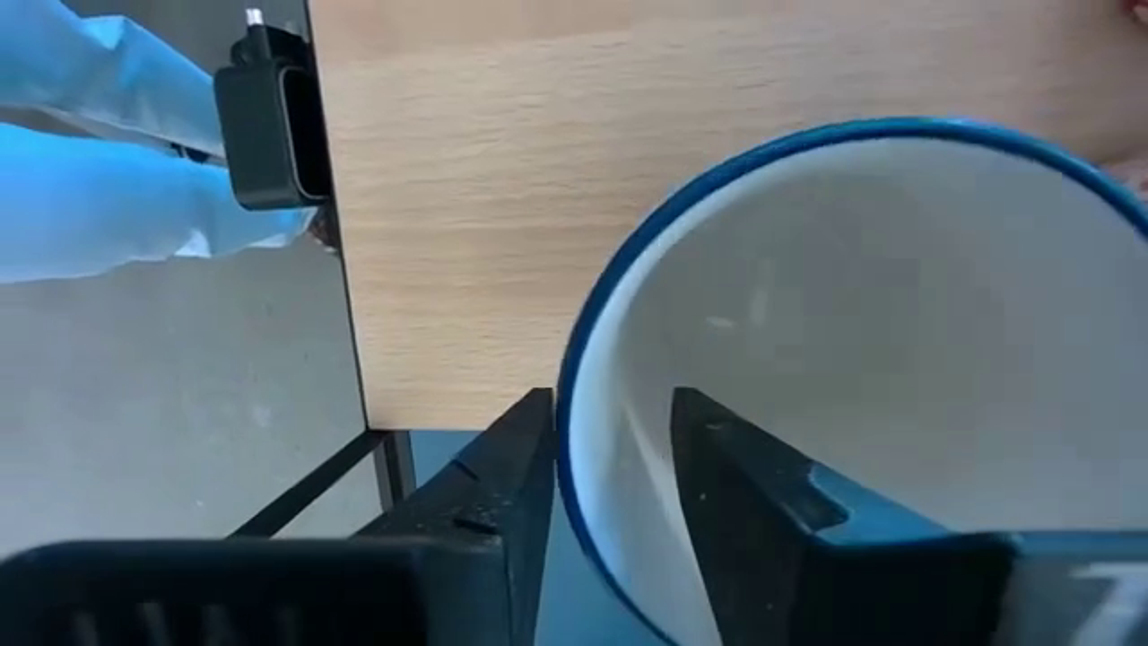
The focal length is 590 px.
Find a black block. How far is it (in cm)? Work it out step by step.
Pixel: (271, 108)
Edge pixels: (219, 116), (320, 101)
Size in pixels = sqrt((320 - 219)^2 + (116 - 101)^2) = 102 px
Physical size ≈ 3.0 cm
Depth = focal length * physical size / size in pixels = 590 * 3.0 / 102 = 17.4 cm
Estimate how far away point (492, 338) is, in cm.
19.4
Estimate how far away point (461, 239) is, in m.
0.187
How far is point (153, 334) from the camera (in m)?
1.146
